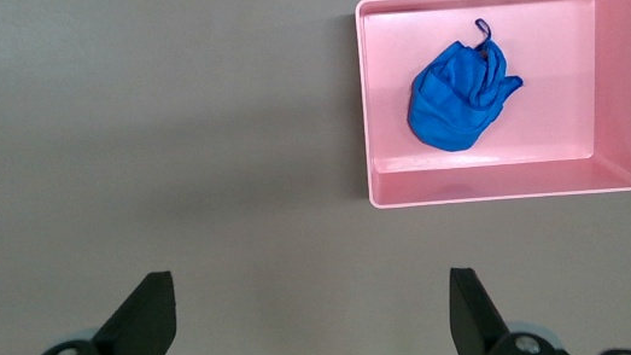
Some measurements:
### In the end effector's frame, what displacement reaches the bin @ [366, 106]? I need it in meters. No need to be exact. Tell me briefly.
0.04 m right, 0.02 m up and 0.39 m forward.

